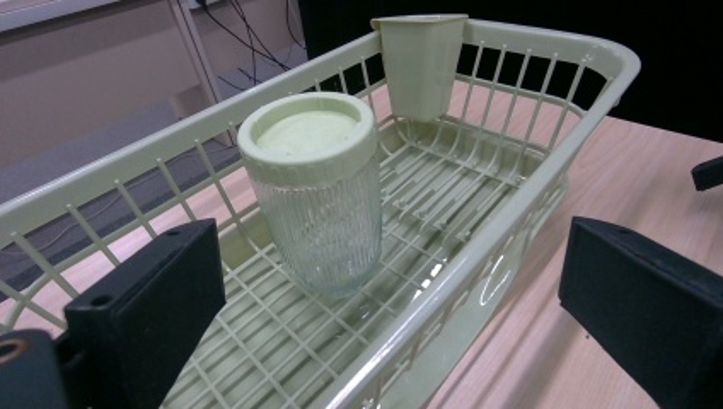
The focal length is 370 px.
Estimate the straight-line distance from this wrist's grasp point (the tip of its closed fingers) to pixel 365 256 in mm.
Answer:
135

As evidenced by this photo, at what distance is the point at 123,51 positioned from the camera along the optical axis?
49.95 inches

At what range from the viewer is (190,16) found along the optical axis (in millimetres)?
1352

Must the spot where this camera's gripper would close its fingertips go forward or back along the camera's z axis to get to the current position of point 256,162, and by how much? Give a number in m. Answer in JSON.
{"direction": "forward", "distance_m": 0.078}

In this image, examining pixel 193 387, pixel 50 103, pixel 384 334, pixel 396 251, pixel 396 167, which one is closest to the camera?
pixel 384 334

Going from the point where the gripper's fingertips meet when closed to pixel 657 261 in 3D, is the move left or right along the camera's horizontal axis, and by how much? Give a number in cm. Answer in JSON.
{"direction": "right", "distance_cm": 4.7}

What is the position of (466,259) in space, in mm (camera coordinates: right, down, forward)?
(42, 22, 149)

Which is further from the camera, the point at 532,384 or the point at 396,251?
the point at 396,251

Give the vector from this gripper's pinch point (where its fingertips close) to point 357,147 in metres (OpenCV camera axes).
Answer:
(-0.012, -0.037, 0.079)

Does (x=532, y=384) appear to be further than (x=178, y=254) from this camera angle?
Yes

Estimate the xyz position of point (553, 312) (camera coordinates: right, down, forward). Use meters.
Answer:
(0.153, 0.086, 0.295)

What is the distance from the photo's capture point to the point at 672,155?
0.416 meters

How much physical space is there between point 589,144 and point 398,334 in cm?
43.3

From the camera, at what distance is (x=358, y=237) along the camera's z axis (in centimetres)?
22.9

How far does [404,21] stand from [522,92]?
0.127 m

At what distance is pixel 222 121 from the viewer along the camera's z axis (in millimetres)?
284

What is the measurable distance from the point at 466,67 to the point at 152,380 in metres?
0.773

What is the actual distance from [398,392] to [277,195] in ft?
0.513

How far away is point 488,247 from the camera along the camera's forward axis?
15.4 centimetres

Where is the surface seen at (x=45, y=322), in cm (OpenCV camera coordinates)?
(-29.2, 10.9, 33.8)

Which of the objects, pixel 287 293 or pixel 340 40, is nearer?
pixel 287 293

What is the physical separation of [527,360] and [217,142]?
5.731 ft

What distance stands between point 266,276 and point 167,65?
1.387 metres

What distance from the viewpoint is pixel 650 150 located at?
0.427 m

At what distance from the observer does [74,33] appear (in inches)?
45.68

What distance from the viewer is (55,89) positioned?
46.82 inches

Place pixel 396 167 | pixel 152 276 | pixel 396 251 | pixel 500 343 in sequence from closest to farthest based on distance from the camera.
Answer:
pixel 152 276
pixel 500 343
pixel 396 251
pixel 396 167
